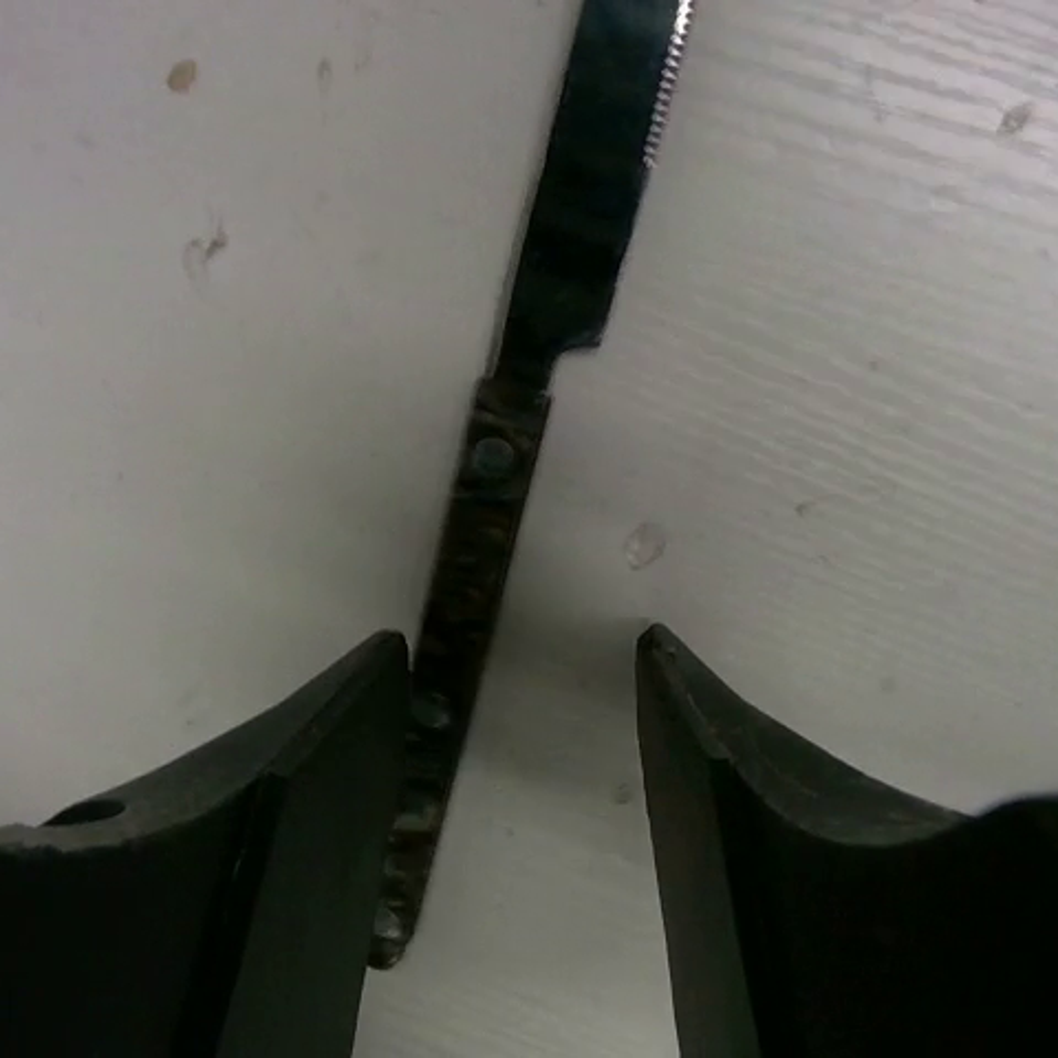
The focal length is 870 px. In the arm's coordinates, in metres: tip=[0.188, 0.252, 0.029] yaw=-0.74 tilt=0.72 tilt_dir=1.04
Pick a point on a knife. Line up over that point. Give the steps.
Knife: pixel (627, 49)
Going straight down, the gripper lands at: (529, 635)
Offset right in the picture ~ 0.018 m
Offset up in the picture ~ 0.095 m
Picture right, in the arm's axes = (cos(yaw), sin(yaw)) = (cos(-0.74), sin(-0.74)) = (0.738, -0.674)
Picture up, in the arm's axes = (-sin(yaw), cos(yaw)) = (0.674, 0.738)
Move = offset right * picture right + offset up * picture up = 0.018 * (0.738, -0.674) + 0.095 * (0.674, 0.738) = (0.077, 0.058) m
Goal = tip + move = (0.188, 0.252) + (0.077, 0.058) = (0.265, 0.310) m
Length of the move = sqrt(0.077**2 + 0.058**2) = 0.096 m
Lined up to begin with (within 0.02 m)? 0.096 >= 0.02, so no
